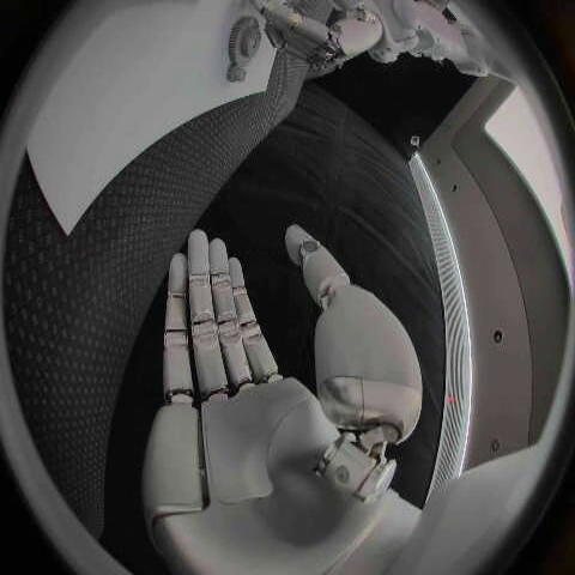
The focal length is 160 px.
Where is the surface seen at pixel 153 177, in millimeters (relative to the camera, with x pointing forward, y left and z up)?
(122, 137, 92)

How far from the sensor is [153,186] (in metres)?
0.127

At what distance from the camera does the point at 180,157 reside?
0.479 ft

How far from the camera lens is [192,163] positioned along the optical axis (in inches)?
6.83

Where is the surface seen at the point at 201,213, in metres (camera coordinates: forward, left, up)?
(0.266, 0.153, 0.109)

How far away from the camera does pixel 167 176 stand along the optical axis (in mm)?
140

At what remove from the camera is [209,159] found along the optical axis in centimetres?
20.7

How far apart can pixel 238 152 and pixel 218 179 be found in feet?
0.252

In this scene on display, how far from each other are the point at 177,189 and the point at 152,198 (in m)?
0.045

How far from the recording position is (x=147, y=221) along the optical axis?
0.139 m

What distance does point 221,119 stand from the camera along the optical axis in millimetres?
179

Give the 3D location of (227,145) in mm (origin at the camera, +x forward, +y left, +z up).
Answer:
(235, 102, 203)

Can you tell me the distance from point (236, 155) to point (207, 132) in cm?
13.1

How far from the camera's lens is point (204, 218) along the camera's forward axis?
284 millimetres

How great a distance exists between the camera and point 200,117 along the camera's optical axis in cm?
14.1
